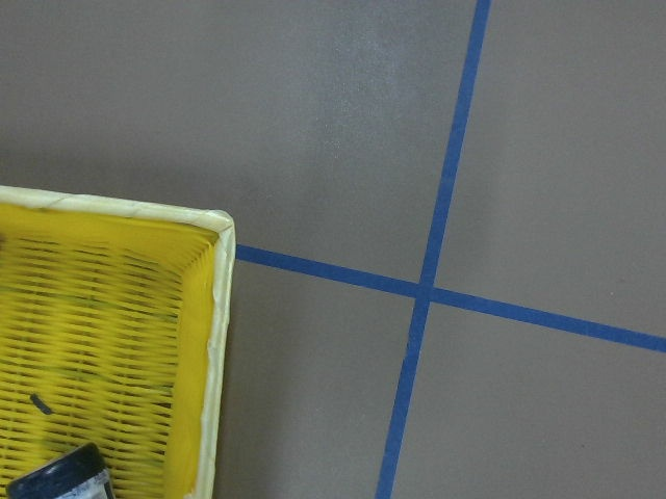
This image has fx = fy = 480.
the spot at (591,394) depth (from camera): 12.9 inches
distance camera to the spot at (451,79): 13.5 inches
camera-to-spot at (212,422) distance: 9.5 inches
